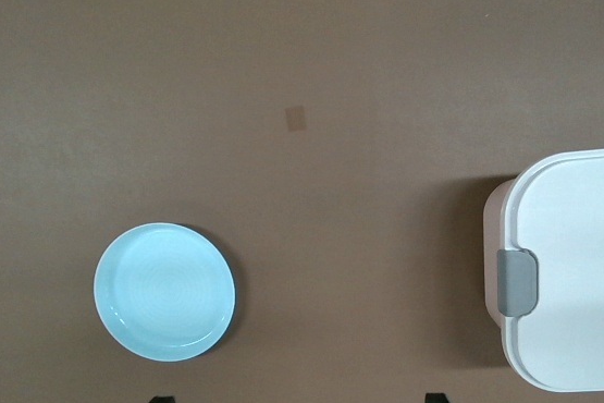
- the light blue plate at x=163, y=280_width (cm): 18.8
